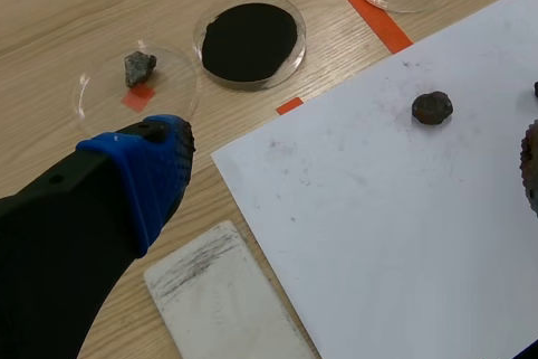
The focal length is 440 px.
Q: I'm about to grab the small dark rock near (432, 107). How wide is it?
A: approximately 2.9 centimetres
